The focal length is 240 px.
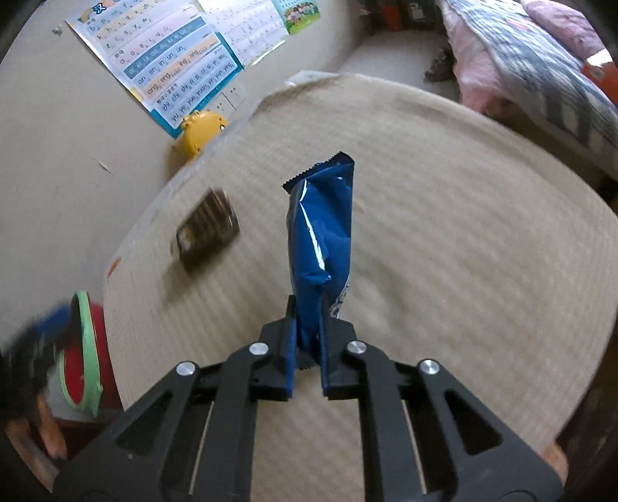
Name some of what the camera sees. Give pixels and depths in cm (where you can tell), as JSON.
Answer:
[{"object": "blue wrapper", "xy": [322, 231]}, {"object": "checked tablecloth", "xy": [463, 231], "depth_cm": 14.0}, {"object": "red bin", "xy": [83, 359]}, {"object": "dark foil packet", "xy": [206, 228], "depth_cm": 20.5}]

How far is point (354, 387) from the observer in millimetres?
62

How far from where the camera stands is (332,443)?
11.0 cm

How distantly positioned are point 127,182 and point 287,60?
85.2 cm

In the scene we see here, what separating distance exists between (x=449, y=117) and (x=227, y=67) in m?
0.784

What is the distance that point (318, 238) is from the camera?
109mm

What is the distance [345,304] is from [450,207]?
0.343 feet

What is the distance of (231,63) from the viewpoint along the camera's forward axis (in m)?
0.638

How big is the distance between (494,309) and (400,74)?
4.413 ft

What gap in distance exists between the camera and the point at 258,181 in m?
0.240

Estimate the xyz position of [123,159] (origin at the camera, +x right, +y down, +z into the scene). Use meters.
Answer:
(-0.486, -0.219, 0.462)

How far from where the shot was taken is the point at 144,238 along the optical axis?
0.293 metres

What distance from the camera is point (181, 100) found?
0.549 m

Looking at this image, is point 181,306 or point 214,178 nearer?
point 181,306

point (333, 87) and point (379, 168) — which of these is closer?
point (379, 168)

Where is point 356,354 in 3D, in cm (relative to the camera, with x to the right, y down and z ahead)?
(1.6, 3.7, 7.1)

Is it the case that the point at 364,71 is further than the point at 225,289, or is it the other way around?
the point at 364,71

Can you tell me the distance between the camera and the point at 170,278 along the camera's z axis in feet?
0.751
